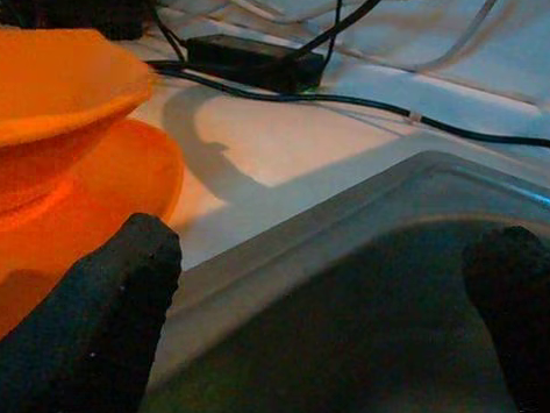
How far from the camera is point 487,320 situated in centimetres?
9.4

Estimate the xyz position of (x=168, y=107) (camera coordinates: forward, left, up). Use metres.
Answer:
(0.373, 0.084, 0.078)

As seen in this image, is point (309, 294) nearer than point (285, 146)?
Yes

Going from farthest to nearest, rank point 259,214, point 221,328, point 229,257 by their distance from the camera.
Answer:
point 259,214
point 229,257
point 221,328

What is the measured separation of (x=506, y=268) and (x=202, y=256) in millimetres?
146

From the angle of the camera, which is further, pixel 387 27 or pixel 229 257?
pixel 387 27

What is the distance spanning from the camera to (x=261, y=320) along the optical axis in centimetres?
19.1

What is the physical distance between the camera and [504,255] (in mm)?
89

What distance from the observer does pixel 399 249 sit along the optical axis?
0.834 feet

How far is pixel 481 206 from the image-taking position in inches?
10.99

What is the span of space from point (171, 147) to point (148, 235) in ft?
0.579

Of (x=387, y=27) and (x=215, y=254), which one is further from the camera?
(x=387, y=27)

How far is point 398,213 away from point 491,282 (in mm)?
174

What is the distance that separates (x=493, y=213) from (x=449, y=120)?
13.0cm

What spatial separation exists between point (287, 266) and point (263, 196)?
2.51 inches

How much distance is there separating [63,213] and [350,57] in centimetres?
30.3

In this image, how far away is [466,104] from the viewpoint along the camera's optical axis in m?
0.370

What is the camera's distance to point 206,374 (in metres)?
0.172

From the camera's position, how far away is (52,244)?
0.197 meters

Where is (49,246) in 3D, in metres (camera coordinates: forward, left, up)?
(0.196, 0.092, -0.016)

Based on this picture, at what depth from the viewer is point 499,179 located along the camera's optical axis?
30.4 centimetres

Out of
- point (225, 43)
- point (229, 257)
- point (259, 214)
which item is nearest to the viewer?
point (229, 257)

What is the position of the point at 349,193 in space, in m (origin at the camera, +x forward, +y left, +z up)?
(0.276, -0.044, 0.008)
